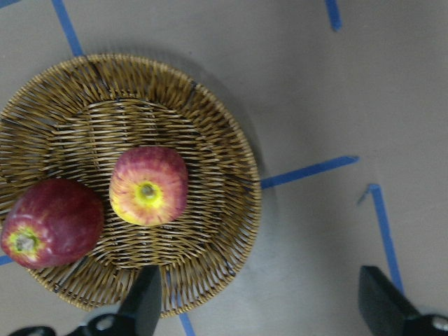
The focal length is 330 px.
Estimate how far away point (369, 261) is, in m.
0.360
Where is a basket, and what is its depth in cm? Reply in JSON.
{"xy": [92, 108], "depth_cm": 32.2}
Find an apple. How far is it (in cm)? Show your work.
Position in the image: (53, 223)
Edge pixels: (32, 268), (75, 181)
Apparent span = sqrt((75 - 32)**2 + (268 - 181)**2) = 97 px
True span ~ 8.4 cm
Depth = focal length * true span / apparent span = 330 * 8.4 / 97 = 28.6 cm
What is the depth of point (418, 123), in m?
0.321
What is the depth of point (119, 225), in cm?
34.5
